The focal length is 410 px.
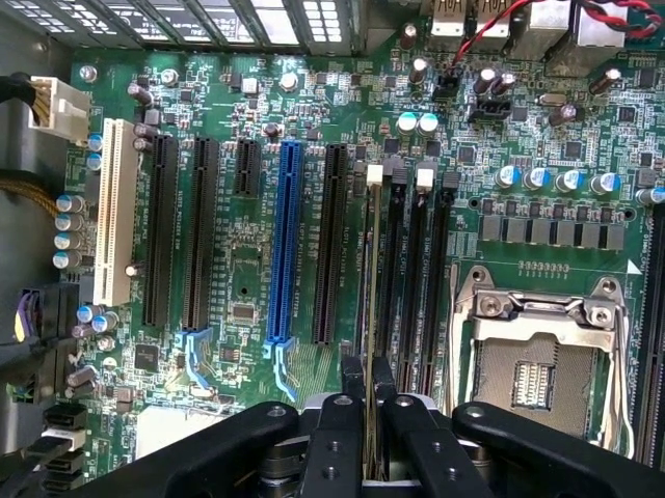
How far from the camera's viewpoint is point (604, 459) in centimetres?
8.0

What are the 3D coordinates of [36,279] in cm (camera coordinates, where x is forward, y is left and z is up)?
(19.6, 14.3, -1.3)

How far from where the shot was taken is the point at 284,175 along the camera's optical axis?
18.3 centimetres

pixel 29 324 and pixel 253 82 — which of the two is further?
pixel 253 82

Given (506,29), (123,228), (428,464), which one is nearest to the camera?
(428,464)

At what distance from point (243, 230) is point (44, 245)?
0.325ft

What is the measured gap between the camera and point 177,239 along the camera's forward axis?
0.645 feet

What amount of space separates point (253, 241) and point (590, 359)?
6.34 inches

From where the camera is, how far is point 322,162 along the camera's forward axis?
0.19m

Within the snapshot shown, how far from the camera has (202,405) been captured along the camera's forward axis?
0.651 ft

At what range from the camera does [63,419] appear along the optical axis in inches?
7.80

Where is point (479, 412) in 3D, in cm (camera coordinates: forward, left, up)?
(10.4, -3.8, -4.1)

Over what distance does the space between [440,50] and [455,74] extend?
0.03 m

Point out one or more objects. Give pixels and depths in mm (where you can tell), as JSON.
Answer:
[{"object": "CPU socket", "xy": [531, 363], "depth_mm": 180}, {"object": "white latch", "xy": [374, 174], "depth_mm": 171}, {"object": "ram", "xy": [372, 312]}]

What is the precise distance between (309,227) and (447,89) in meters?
0.09

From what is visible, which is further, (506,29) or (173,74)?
(173,74)

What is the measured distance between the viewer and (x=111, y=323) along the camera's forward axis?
0.20m

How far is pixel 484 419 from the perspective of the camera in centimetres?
10.0
